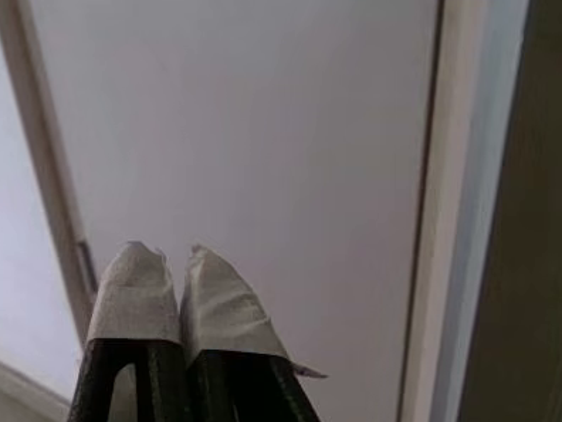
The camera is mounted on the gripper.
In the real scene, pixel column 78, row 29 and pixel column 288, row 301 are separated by forty-one centimetres, point to point.
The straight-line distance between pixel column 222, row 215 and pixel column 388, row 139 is twenty-seven centimetres.
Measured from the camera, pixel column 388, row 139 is ninety-three centimetres away.
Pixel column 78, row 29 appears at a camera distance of one hundred seven centimetres.
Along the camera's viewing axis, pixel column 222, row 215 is one hundred thirteen centimetres out.
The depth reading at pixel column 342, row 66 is ninety-one centimetres.
